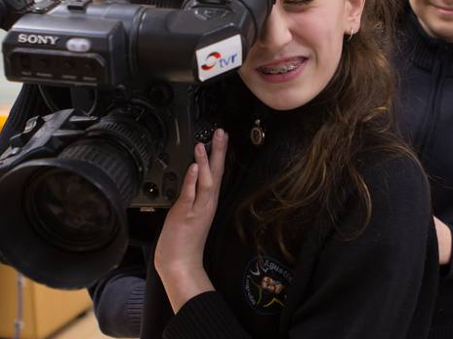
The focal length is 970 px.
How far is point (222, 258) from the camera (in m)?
0.910
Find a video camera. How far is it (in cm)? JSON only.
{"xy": [122, 89], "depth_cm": 78.1}
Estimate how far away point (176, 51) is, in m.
0.729
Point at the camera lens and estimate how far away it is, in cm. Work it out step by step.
Location: (76, 200)
Edges: (17, 269), (152, 110)
Size in the image = √((152 - 17)² + (269 - 110)²) = 209 px
Actual size ≈ 16.7 cm
Distance = focal length · actual size / size in the image = 970 · 16.7 / 209 = 77.5 cm
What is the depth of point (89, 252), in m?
0.785
